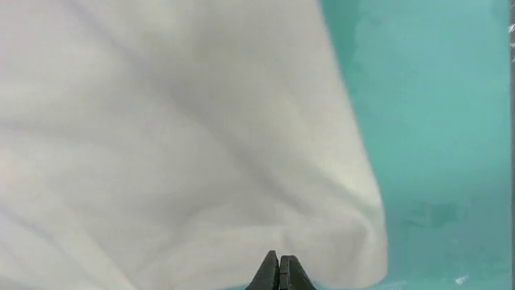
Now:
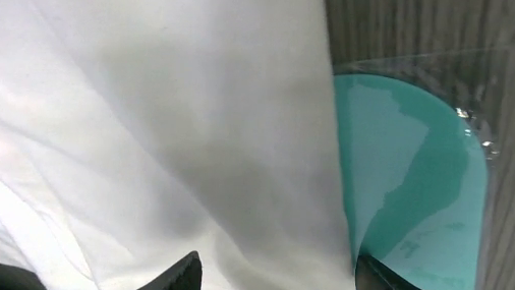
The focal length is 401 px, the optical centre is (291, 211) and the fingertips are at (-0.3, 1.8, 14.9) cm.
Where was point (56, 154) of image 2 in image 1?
[55, 139]
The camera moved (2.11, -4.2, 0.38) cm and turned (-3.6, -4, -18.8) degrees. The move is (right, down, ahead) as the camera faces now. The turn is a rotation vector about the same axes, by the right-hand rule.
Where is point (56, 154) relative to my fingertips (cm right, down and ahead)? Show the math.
Match in image 1: (55, 139)
Lens distortion: small
Corrected for the turn = (55, 139) rotated by (3.6, 4, 18.8) degrees = (125, 49)
Shift in y = 49 - 154 = -105 px
Pixels from centre = 49 - 211 = -162 px
Depth = (focal length * move down - pixels from centre * move ahead) / shift = (401 * (-4.2) - (-162) * 0.38) / (-105) = (-1684.2 - (-61.56)) / (-105) = -1622.64 / (-105) = 15.5 cm
Right of the camera = (x - centre x) * depth / focal length = (56 - 291) * 15.5 / 401 = -9.1 cm
Down from the camera = (y - centre y) * depth / focal length = (154 - 211) * 15.5 / 401 = -2.2 cm
From the fingertips = (right, down, depth) - fingertips = (-9.1, -2.2, 15.5) - (-0.3, 1.8, 14.9) = (-8.8, -4.0, 0.6) cm
Between the fingers? no
